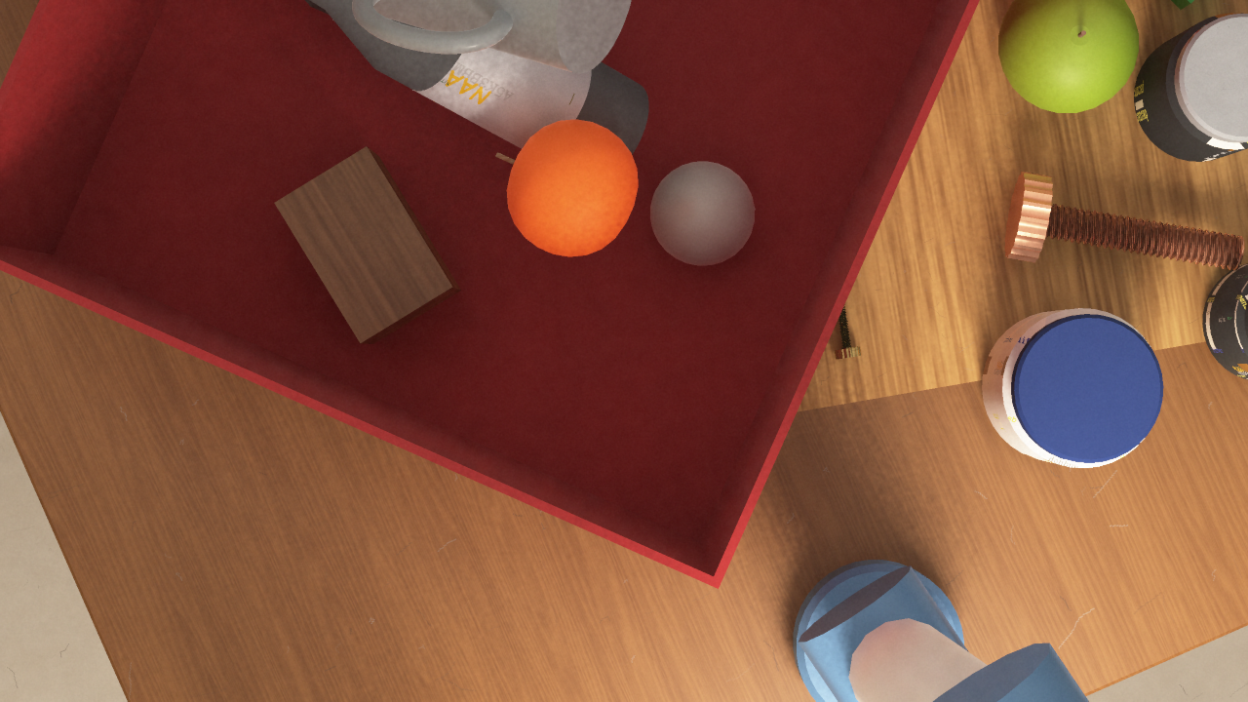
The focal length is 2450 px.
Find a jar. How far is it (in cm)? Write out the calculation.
Pixel: (1072, 387)
Endpoints: (1072, 309), (1072, 467)
Size in pixels = 467 - 309 = 158 px
Actual size ≈ 8.1 cm
Depth = focal length × actual size / size in pixels = 2450 × 8.1 / 158 = 125.6 cm
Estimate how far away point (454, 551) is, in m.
1.36
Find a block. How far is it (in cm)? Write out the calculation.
Pixel: (368, 246)
Endpoints: (322, 173), (412, 319)
Size in pixels = √((412 - 322)² + (319 - 173)²) = 172 px
Actual size ≈ 9.0 cm
Depth = focal length × actual size / size in pixels = 2450 × 9.0 / 172 = 128.2 cm
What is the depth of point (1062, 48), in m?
1.29
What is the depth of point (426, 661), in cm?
136.0
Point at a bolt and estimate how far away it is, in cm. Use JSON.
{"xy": [1107, 230], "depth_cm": 132.8}
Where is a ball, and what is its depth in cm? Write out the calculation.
Pixel: (702, 213)
Endpoints: (650, 213), (754, 213)
Size in pixels = 754 - 650 = 104 px
Actual size ≈ 5.5 cm
Depth = focal length × actual size / size in pixels = 2450 × 5.5 / 104 = 129.6 cm
